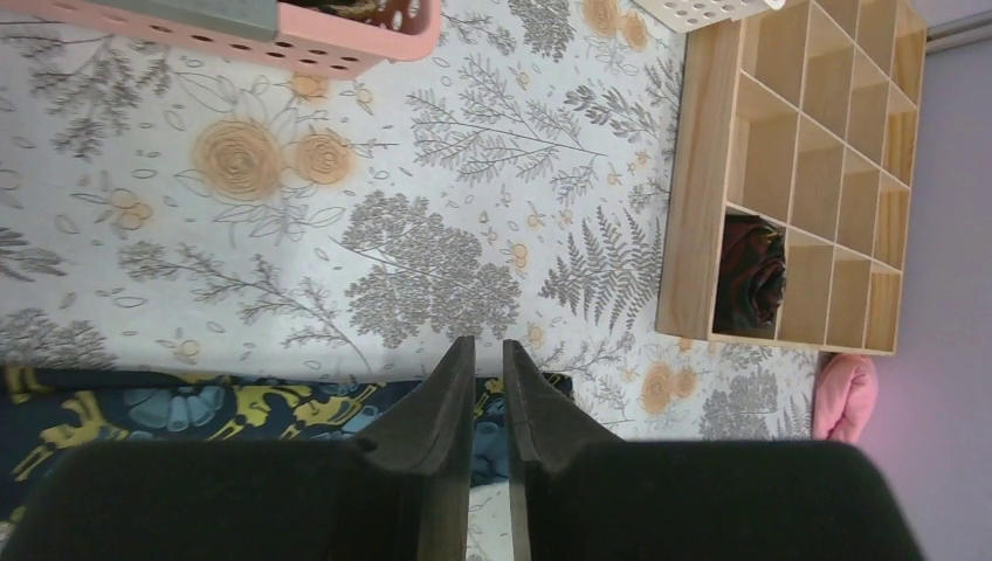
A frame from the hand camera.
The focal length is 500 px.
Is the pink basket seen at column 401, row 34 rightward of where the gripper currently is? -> nope
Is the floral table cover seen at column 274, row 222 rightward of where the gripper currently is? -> nope
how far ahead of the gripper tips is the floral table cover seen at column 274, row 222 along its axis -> roughly 10.6 centimetres
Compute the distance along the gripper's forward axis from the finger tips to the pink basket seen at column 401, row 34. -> roughly 12.4 centimetres
